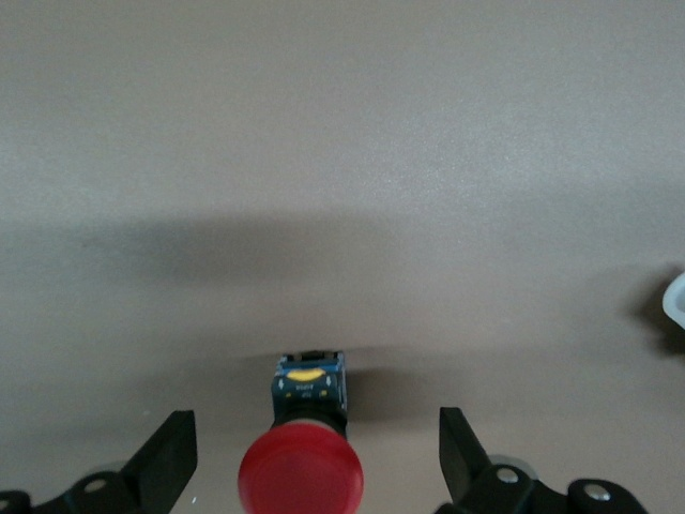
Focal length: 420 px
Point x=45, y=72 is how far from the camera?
18.5 cm
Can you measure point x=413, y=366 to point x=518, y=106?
13.4 cm
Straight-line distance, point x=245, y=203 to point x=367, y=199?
5.7 cm
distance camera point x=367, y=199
19.6 cm
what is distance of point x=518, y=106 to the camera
19.2 cm
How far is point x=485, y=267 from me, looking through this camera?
20.1 cm
